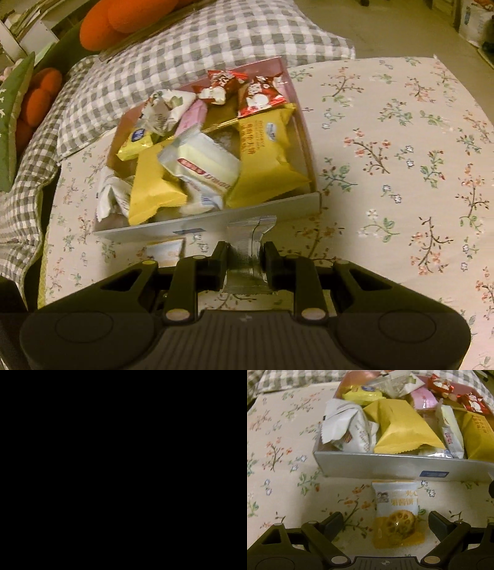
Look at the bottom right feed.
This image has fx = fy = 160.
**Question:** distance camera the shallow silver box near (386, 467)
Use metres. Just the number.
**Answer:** 0.159

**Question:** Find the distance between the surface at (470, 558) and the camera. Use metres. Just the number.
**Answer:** 0.050

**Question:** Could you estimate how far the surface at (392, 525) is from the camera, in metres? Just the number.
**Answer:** 0.144

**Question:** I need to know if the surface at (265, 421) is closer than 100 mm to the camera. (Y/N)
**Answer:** N

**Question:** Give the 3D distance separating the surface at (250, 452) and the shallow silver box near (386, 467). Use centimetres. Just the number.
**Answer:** 21.5

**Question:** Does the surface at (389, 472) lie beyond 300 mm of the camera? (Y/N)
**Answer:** N

